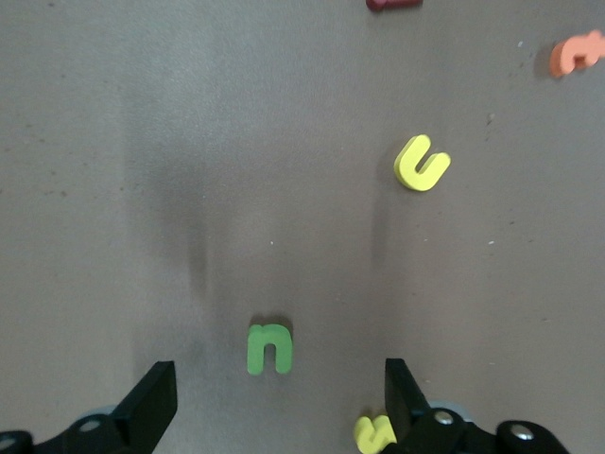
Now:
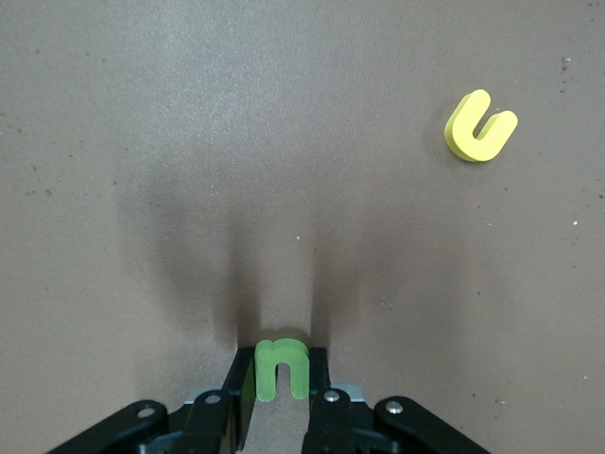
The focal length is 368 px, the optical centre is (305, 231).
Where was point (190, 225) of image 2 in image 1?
[183, 227]
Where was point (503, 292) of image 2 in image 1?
[433, 294]
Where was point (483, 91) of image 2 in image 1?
[425, 135]
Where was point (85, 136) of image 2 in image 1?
[99, 149]
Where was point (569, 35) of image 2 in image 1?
[493, 97]
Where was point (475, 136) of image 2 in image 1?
[417, 171]
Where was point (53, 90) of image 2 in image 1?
[74, 108]
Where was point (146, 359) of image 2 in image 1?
[138, 337]
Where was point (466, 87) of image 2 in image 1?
[413, 131]
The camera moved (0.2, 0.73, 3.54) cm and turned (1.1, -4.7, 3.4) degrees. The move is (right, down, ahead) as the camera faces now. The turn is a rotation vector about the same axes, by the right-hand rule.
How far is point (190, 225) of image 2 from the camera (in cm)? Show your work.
In image 1: (183, 227)
Lens distortion: small
Corrected for the turn = (183, 227) rotated by (-1.1, 4.7, -3.4) degrees = (216, 240)
Parallax in x = 216 - 190 = 26 px
Pixels from centre = 216 - 305 = -89 px
Depth = (focal length * move right - pixels from centre * move ahead) / parallax = (368 * 0.2 - (-89) * 3.54) / 26 = (73.6 - (-315.06)) / 26 = 388.66 / 26 = 14.9 cm
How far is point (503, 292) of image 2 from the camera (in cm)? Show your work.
In image 1: (433, 294)
Lens distortion: small
Corrected for the turn = (433, 294) rotated by (-1.1, 4.7, -3.4) degrees = (472, 295)
Parallax in x = 472 - 503 = -31 px
Pixels from centre = 472 - 305 = 167 px
Depth = (focal length * move right - pixels from centre * move ahead) / parallax = (368 * 0.2 - 167 * 3.54) / (-31) = (73.6 - 591.18) / (-31) = -517.58 / (-31) = 16.7 cm
